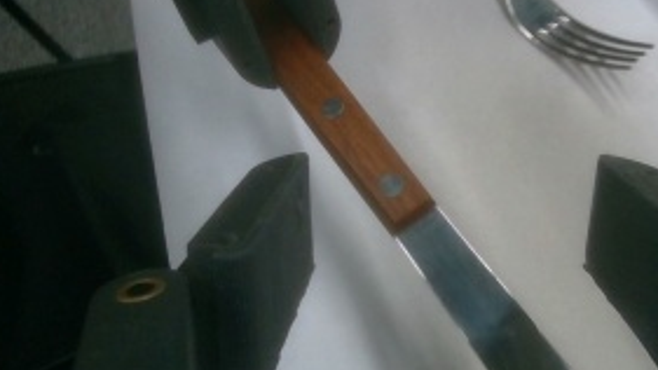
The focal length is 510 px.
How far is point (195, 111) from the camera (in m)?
0.18
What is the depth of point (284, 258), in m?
0.08
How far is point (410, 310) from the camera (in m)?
0.15
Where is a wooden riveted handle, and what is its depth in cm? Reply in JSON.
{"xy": [345, 127], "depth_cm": 11.3}
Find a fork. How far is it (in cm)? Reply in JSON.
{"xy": [549, 26], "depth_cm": 21.2}
